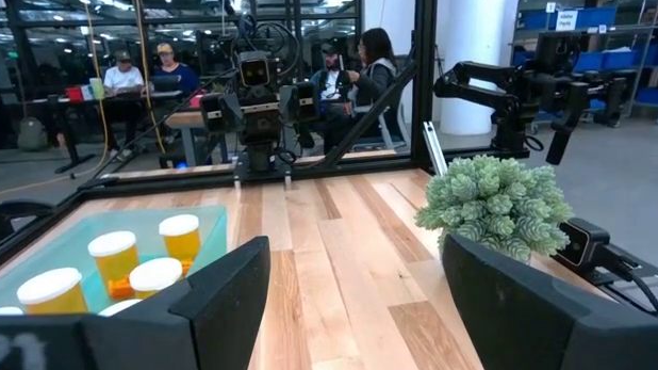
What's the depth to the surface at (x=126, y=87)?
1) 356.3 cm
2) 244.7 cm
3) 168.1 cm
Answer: 1) 356.3 cm
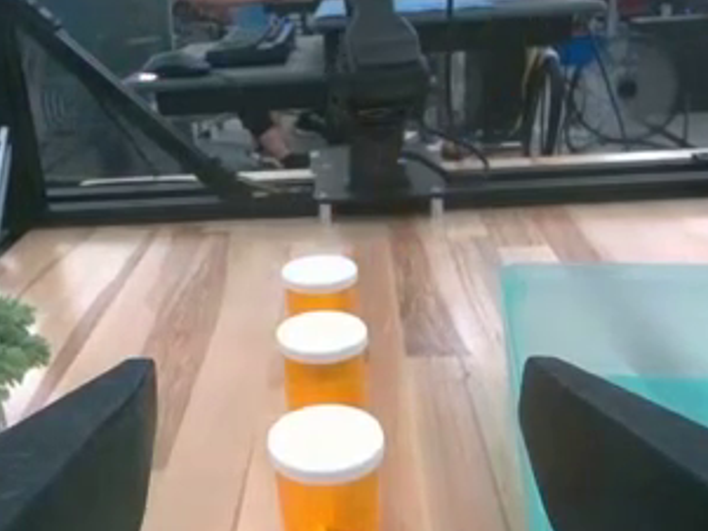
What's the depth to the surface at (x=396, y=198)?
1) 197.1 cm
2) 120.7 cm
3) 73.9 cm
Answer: 3) 73.9 cm
